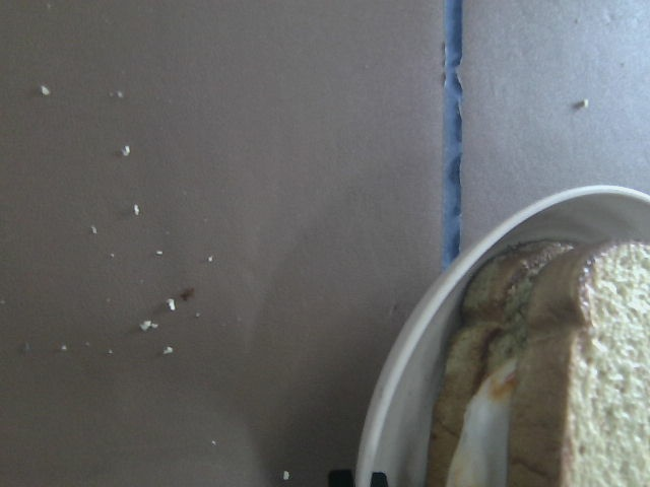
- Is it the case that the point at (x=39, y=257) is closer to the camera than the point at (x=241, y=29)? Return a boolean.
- true
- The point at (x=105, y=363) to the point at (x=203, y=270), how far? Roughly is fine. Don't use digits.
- four centimetres
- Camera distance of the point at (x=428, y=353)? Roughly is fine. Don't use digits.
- seventeen centimetres
